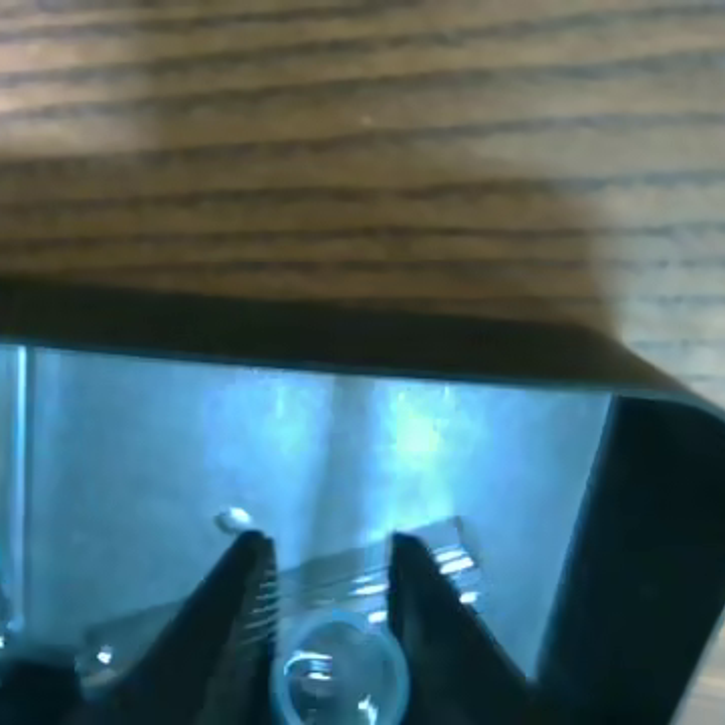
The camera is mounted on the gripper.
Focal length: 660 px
Query: How far do I shift left or right to line up with the black rectangular plastic tray at pixel <663, 564> in cm? Use signs: + is right.
Result: +6.2
Query: what depth is the black rectangular plastic tray at pixel <663, 564> at
(in cm)
Result: 12.3
